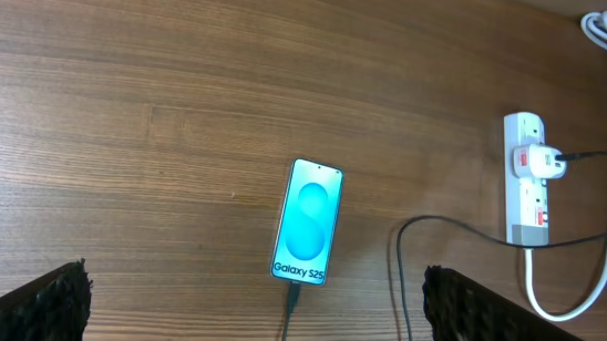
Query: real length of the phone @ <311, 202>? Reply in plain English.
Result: About 14.2cm, I think.
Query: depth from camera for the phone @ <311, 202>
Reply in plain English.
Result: Depth: 44.5cm.
